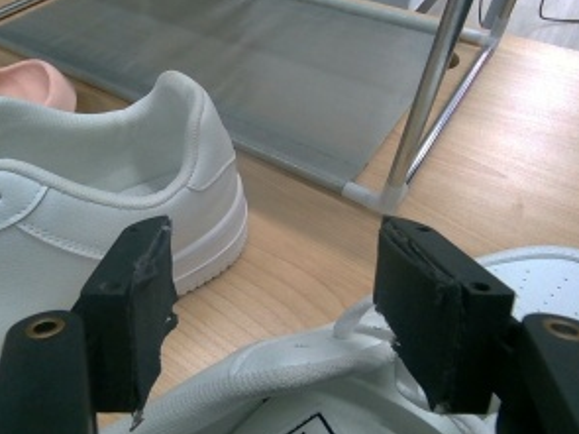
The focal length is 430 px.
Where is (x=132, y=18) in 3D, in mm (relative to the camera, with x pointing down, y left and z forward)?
(-216, 171, 449)

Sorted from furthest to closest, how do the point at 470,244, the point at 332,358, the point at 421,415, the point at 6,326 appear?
1. the point at 470,244
2. the point at 6,326
3. the point at 421,415
4. the point at 332,358

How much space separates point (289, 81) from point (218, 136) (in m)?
0.196

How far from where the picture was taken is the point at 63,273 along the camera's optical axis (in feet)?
0.558

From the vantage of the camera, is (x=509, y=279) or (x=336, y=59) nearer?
(x=509, y=279)

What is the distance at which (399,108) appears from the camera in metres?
0.358

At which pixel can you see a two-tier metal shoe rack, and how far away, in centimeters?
[285, 67], 39.4 centimeters

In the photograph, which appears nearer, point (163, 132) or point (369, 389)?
point (369, 389)

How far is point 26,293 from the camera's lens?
0.544 feet

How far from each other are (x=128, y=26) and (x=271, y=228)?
1.021ft

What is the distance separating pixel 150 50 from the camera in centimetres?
40.8

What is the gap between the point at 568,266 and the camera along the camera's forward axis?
0.195 metres

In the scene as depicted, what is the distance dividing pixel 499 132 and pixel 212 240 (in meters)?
0.250

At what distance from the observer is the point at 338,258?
0.261 metres

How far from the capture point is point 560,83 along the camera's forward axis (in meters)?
0.397

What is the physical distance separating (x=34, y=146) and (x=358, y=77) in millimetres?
279

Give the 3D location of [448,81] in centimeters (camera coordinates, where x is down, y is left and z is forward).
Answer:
(-11.8, -13.6, 39.0)

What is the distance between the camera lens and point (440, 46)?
0.199 metres
